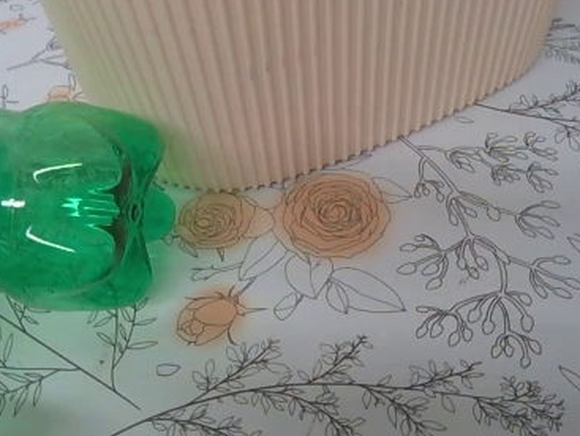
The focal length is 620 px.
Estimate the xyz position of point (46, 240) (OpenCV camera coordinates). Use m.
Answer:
(-0.064, 0.006, 0.163)

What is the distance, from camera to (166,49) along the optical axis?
0.175 m

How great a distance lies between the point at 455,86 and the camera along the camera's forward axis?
230mm

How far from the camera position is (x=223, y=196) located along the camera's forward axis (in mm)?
226

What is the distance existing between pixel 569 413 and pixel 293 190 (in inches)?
4.44

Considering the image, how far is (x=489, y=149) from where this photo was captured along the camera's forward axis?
0.756ft

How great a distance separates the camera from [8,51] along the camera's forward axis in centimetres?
30.0

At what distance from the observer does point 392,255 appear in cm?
20.3

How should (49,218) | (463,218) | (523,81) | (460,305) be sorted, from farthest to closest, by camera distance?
(523,81) > (463,218) > (460,305) > (49,218)

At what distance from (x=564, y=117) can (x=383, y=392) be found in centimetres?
13.4

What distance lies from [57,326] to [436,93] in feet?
0.501

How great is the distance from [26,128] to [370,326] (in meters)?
0.115

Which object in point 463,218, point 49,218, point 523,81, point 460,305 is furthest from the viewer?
point 523,81

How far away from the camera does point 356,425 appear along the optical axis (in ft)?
0.554

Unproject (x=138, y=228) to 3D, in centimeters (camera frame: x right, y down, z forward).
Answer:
(-4.5, 0.3, 18.5)

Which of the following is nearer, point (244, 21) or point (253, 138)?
point (244, 21)

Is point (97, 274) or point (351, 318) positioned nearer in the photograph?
point (97, 274)

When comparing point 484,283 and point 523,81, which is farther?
point 523,81

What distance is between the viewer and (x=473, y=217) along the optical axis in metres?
0.211

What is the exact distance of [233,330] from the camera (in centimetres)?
19.1

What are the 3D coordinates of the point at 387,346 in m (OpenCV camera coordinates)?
(0.029, 0.038, 0.183)

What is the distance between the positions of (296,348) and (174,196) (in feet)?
0.253

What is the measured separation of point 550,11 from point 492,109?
0.042 metres
